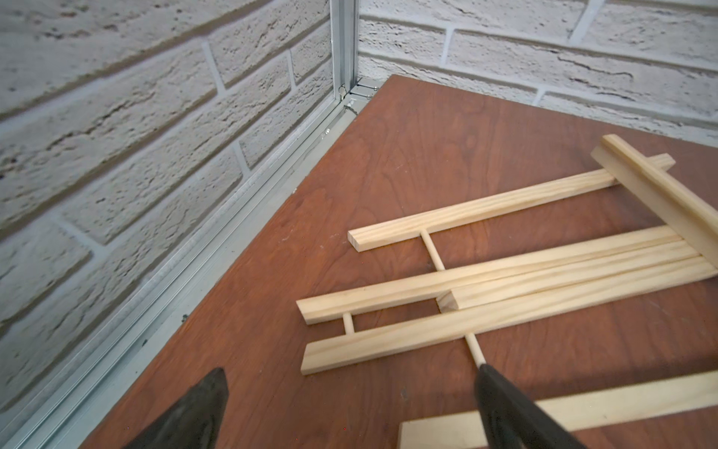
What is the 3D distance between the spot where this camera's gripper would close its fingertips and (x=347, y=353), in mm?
64

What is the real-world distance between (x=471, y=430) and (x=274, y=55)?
0.356m

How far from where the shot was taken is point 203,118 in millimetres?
231

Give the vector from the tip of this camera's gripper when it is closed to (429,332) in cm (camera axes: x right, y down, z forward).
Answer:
(4.9, 1.1, 6.7)

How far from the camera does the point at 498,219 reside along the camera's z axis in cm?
23.0

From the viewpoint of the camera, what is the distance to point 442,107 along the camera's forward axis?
0.339 metres

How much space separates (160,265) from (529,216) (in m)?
0.351

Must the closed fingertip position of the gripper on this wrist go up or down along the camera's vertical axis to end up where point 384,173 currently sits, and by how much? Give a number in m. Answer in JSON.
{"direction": "up", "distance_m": 0.108}

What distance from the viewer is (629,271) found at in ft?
0.615

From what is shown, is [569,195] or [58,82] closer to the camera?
[58,82]

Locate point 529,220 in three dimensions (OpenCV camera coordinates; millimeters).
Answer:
(161, -9, 229)

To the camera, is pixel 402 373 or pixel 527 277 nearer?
pixel 402 373

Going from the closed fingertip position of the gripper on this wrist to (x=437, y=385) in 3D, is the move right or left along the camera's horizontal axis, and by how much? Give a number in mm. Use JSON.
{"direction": "right", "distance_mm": 52}

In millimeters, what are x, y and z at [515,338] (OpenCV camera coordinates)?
(111, 68, 171)

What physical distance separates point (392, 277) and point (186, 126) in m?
0.214

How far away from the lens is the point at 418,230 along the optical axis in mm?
213

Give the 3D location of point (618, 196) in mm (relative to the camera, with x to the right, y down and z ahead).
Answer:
(260, -32, 246)

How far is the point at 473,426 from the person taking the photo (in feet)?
0.454

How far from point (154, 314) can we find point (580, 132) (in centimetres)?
49.6

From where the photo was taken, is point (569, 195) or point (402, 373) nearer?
point (402, 373)

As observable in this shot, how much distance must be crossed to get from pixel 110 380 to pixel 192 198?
0.502 feet

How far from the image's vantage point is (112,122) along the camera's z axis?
6.75 inches

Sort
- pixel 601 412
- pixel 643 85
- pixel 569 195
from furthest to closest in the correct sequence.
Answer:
pixel 643 85 → pixel 569 195 → pixel 601 412

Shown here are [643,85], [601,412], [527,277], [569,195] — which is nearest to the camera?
[601,412]

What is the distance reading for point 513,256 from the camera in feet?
0.684

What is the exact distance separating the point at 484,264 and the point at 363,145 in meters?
0.180

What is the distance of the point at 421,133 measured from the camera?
307 mm
